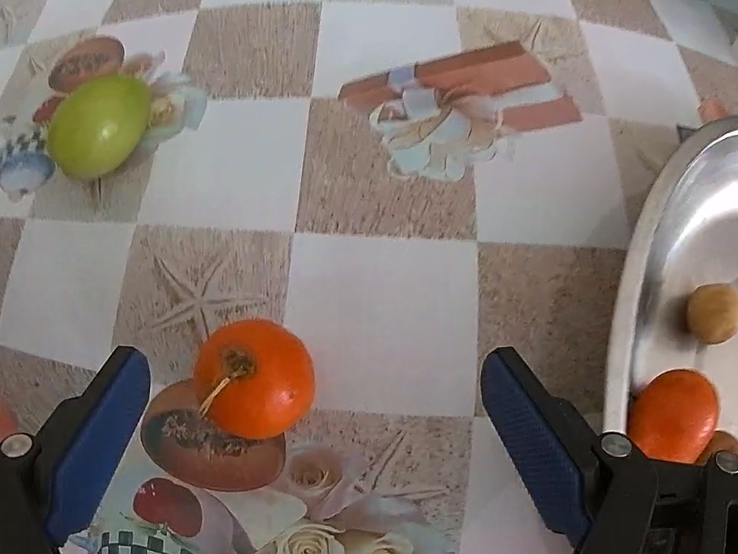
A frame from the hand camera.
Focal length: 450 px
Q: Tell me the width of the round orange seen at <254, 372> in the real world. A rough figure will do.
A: Just about 3 cm.
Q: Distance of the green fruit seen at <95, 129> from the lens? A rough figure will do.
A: It's about 16 cm away.
